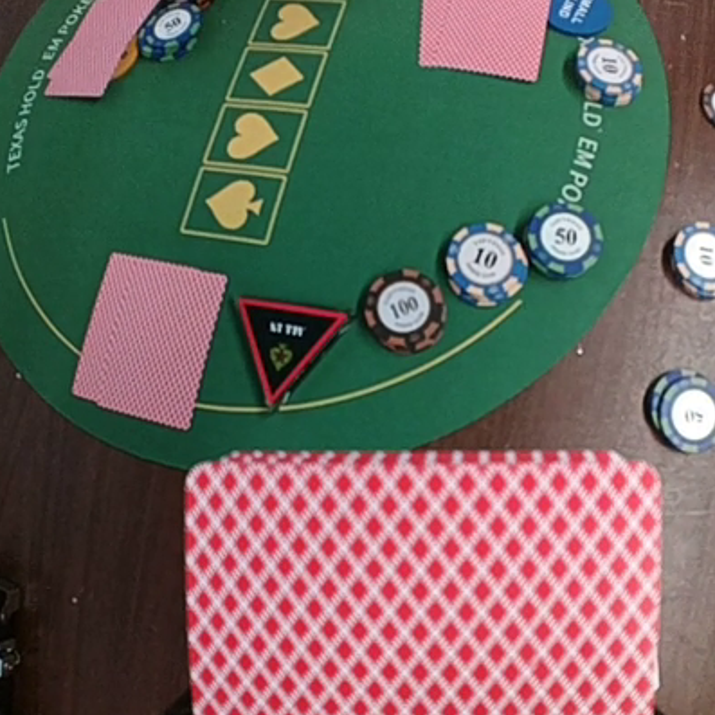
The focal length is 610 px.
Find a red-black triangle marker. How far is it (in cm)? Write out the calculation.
Position in the image: (289, 335)
Edges: (280, 402), (294, 305)
Apparent span = √((294 - 280)² + (402 - 305)²) = 98 px
True span ≈ 5.0 cm
Depth = focal length × true span / apparent span = 610 × 5.0 / 98 = 31.1 cm
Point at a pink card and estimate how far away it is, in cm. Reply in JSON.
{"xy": [85, 69], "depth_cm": 33.7}
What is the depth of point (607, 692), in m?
0.070
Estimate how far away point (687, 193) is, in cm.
31.3
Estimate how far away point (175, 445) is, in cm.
31.7
